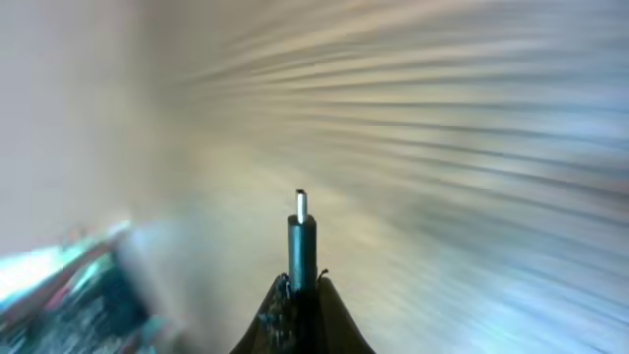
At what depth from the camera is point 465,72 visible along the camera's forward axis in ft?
0.366

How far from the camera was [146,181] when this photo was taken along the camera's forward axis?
0.475 metres

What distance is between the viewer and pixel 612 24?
8.2cm

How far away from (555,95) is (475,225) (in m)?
0.051

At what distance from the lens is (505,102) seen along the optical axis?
104mm

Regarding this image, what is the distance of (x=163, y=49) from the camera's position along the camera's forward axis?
0.320m

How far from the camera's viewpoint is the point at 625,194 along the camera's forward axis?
0.285ft

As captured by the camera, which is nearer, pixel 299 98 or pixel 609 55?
pixel 609 55

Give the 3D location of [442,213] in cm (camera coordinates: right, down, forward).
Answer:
(5.3, 1.6, 12.9)

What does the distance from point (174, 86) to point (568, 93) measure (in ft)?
1.038

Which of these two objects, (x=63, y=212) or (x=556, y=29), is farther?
(x=63, y=212)

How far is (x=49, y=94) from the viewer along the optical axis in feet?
2.125

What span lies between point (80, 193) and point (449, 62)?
32.92 inches

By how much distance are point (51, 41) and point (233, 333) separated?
68.4cm

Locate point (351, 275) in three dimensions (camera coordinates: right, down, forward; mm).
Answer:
(22, 56, 178)

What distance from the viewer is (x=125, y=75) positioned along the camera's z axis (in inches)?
17.69

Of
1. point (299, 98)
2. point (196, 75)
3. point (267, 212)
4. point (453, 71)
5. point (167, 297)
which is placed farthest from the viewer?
point (167, 297)
